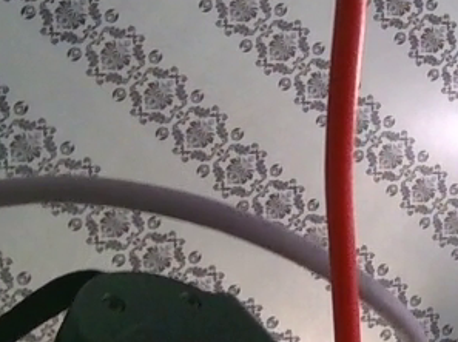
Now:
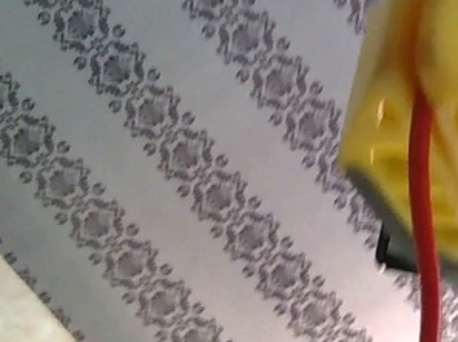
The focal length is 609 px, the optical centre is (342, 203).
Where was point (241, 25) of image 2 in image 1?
[17, 136]
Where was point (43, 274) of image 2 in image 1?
out of view
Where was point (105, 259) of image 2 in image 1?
out of view
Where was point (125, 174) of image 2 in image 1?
out of view
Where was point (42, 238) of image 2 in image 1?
out of view
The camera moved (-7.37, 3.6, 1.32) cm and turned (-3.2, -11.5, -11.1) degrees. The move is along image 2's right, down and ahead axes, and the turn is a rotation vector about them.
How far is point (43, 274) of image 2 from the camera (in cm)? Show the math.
In image 1: out of view, so can't triangulate
Depth by eye ≈ 70.3 cm
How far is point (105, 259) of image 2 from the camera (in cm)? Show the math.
In image 1: out of view, so can't triangulate
Depth by eye ≈ 70.3 cm
